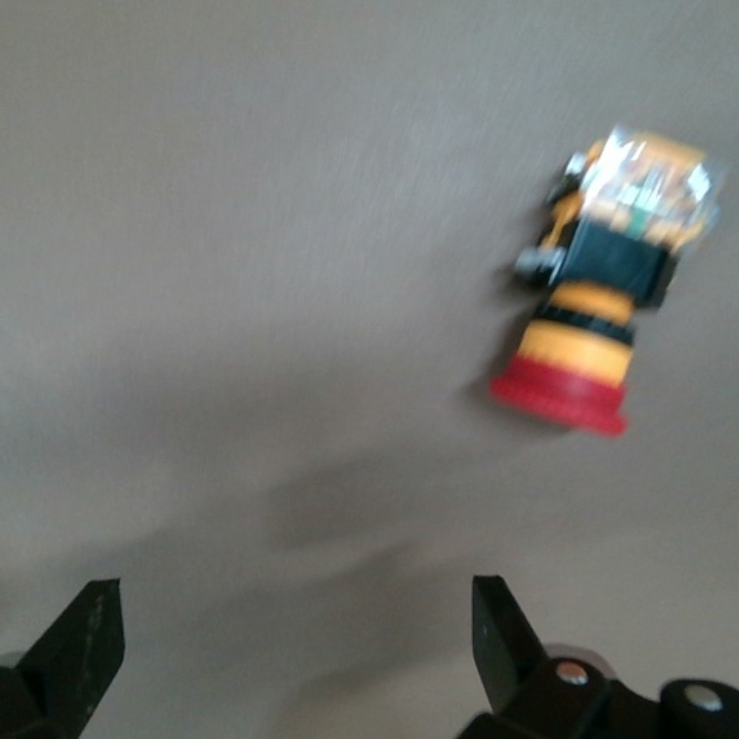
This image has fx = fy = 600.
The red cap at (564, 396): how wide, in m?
0.013 m

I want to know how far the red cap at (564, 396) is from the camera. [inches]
6.1 in

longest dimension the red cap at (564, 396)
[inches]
1.3 in

